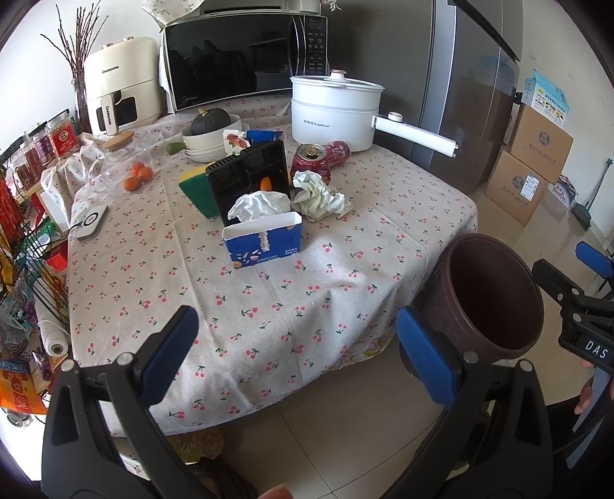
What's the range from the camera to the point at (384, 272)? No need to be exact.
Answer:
28 cm
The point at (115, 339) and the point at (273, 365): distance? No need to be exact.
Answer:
20 cm
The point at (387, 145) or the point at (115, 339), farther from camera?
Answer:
The point at (387, 145)
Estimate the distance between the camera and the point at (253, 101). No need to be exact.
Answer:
59 cm
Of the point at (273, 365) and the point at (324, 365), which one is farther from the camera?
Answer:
The point at (324, 365)
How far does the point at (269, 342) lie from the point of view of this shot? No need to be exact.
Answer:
22 cm
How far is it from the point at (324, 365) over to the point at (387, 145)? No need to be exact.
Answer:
71 cm
